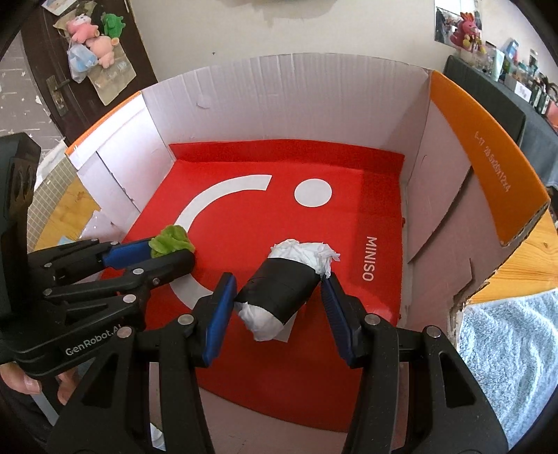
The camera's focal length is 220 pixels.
How far does the spot at (x=185, y=236) lie from the point of view of this shot?
A: 15.2 cm
B: 9.3 cm
C: 24.8 cm
D: 40.6 cm
A
Camera distance of the spot at (x=249, y=358)?
A: 1.8 cm
B: 3.3 cm
C: 6.0 cm
D: 11.1 cm
D
Measured from the camera, is the spot at (x=256, y=213) farther than the spot at (x=211, y=137)?
A: Yes
B: No
B
How do the spot at (x=427, y=261) and the spot at (x=351, y=231) compare, which is closer to the camera?
A: the spot at (x=427, y=261)
B: the spot at (x=351, y=231)
A
What depth would a depth sensor at the camera report for the spot at (x=233, y=219)?
A: 34.5 cm
B: 18.0 cm
B
Please compute the straight-line distance between the spot at (x=256, y=213) and the spot at (x=427, y=261).
A: 7.5 cm
B: 24.2 cm
C: 13.4 cm
C
How much is the distance from the spot at (x=249, y=358) to the spot at (x=233, y=219)?
A: 2.5 cm
B: 5.3 cm
C: 23.0 cm
D: 11.0 cm
D
